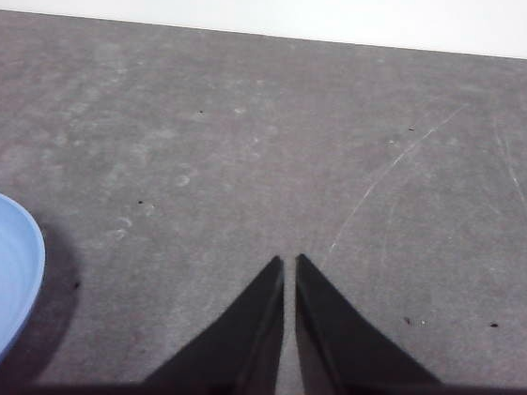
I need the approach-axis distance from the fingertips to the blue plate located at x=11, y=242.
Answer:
0.123 m
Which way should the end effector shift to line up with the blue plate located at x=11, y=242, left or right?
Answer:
Left
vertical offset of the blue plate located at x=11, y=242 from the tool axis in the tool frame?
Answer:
Down by 0.065 m
